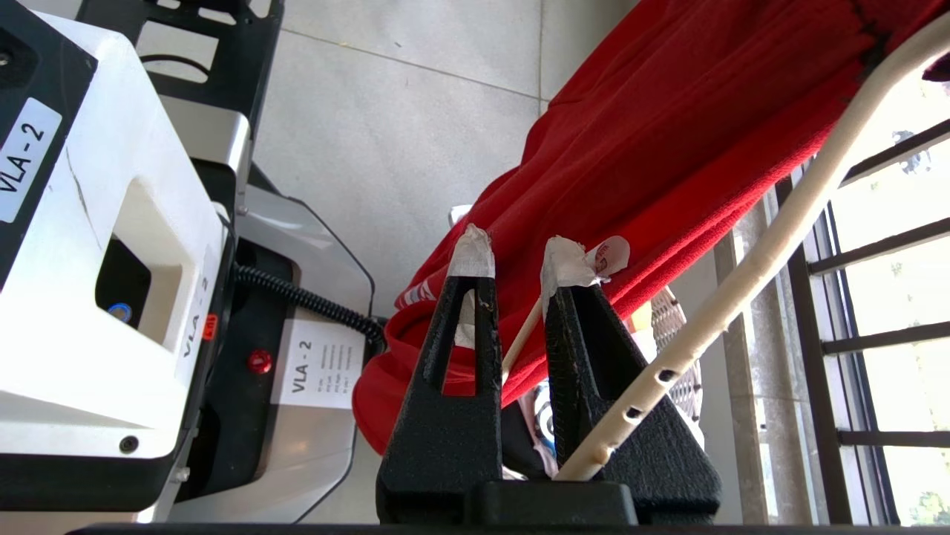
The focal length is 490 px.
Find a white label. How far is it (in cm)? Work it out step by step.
Location: (321, 357)
Opposite edges: (312, 406), (326, 322)
Size in pixels = √((326 - 312)² + (406 - 322)²) = 85 px
Actual size ≈ 10.2 cm
Depth = focal length × actual size / size in pixels = 490 × 10.2 / 85 = 58.8 cm
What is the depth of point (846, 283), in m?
0.78
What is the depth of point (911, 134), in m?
0.71
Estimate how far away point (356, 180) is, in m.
0.96
